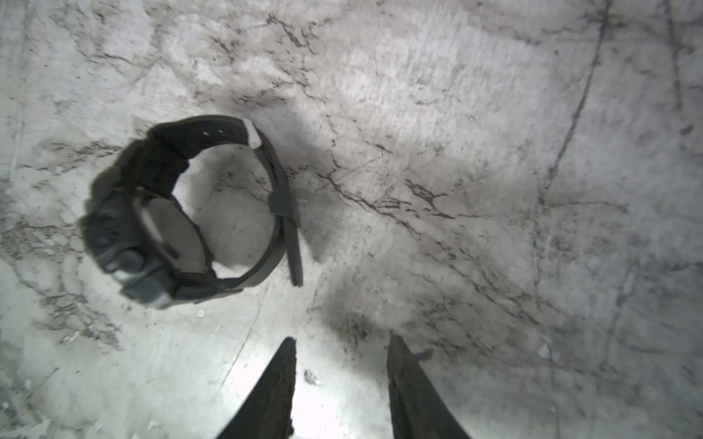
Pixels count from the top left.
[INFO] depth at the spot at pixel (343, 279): 4.2 in
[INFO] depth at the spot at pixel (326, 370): 4.2 in
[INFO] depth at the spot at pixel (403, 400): 2.9 in
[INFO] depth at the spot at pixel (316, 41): 4.6 in
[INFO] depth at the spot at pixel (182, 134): 4.1 in
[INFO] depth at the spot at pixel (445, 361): 3.8 in
